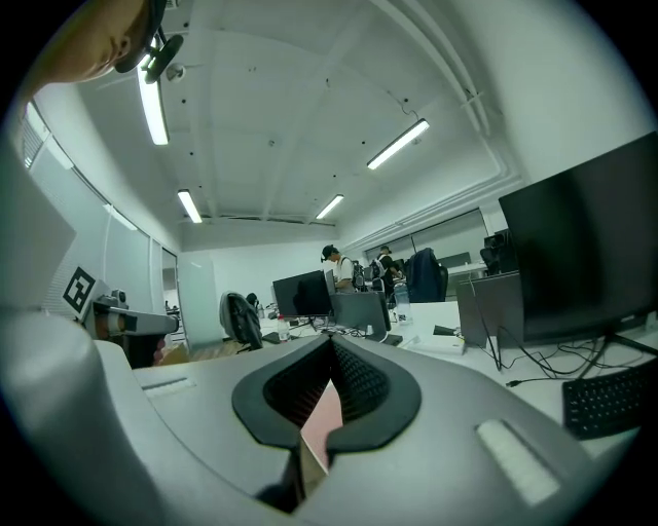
Input: From the camera, how far is the spot at [264, 294]?
(A) 4.04 m
(B) 1.97 m
Output: A
Input: Which of the spot at [221, 147] or the spot at [208, 307] is the shorter distance from the camera?
(A) the spot at [221, 147]
(B) the spot at [208, 307]
Output: A
Input: I'd like to know which is nearer the camera: the spot at [364, 134] or the spot at [415, 170].
(A) the spot at [415, 170]
(B) the spot at [364, 134]
Output: B
Input: Measure the straight-line distance from the spot at [208, 307] to the spot at [364, 134].
(A) 8.85 m
(B) 5.06 m
Output: B
Input: i need the depth for the spot at [364, 141]
(A) 1.23 m
(B) 4.79 m
(C) 9.46 m
(D) 2.43 m
Output: D
Input: Kindly provide the distance between the spot at [459, 210] and the spot at [364, 141].
(A) 1.43 m
(B) 2.30 m
(C) 0.89 m
(D) 0.55 m
Output: B
